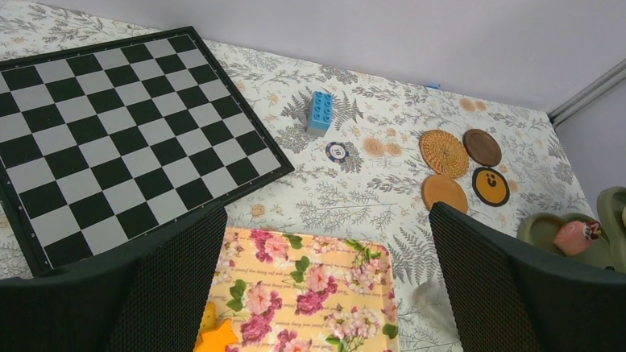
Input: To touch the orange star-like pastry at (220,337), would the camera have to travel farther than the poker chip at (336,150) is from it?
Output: no
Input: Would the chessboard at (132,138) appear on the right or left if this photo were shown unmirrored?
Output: left
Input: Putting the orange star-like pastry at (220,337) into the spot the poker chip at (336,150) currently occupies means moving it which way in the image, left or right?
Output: right
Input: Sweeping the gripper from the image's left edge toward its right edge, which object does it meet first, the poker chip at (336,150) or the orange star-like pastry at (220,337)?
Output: the orange star-like pastry
